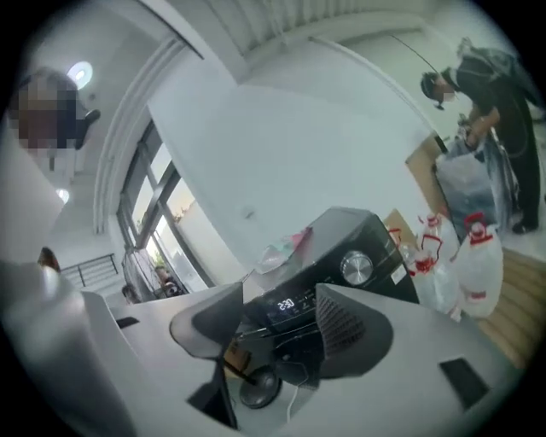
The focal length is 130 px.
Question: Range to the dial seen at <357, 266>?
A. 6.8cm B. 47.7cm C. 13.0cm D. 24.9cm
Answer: D. 24.9cm

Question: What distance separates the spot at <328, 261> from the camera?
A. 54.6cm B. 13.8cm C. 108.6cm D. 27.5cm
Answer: D. 27.5cm

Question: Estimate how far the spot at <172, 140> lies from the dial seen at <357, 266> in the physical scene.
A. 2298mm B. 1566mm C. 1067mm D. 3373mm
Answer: A. 2298mm

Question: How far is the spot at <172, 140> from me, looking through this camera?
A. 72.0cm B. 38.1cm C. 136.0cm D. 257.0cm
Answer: C. 136.0cm

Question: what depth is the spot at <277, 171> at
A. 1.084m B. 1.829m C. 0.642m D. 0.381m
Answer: A. 1.084m

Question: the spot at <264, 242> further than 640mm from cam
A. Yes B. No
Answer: A. Yes

